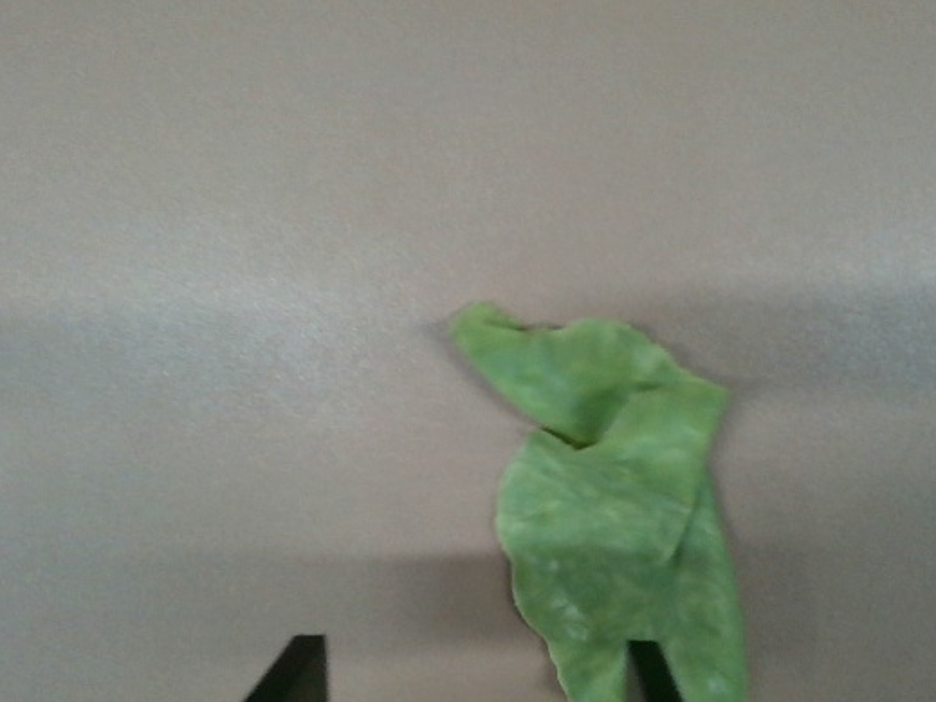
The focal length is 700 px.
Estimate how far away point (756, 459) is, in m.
0.22
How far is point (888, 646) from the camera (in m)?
0.22
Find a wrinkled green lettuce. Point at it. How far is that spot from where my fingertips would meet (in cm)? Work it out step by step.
Where the fingertips would meet: at (475, 689), depth ≈ 16.4 cm
Wrinkled green lettuce: at (612, 538), depth ≈ 21.6 cm
Ahead = object depth − fingertip depth = 21.6 − 16.4 = 5.2 cm
Right of the fingertips ≈ 3.9 cm
Down from the fingertips ≈ -2.7 cm
Total distance = √(ahead² + right² + down²) = √(5.2² + 3.9² + (-2.7)²) = 7.0 cm
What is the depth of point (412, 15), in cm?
20.5
